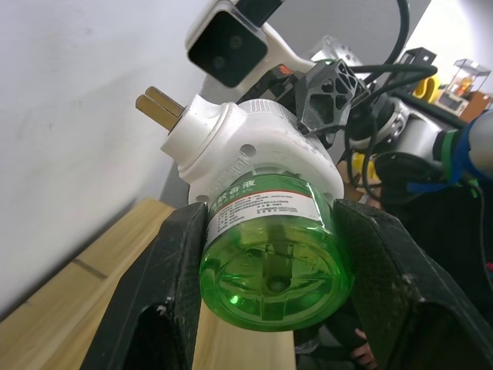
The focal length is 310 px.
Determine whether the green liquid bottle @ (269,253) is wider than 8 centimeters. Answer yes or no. no
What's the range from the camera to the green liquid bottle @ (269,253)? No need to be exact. Maybe 8 centimeters.
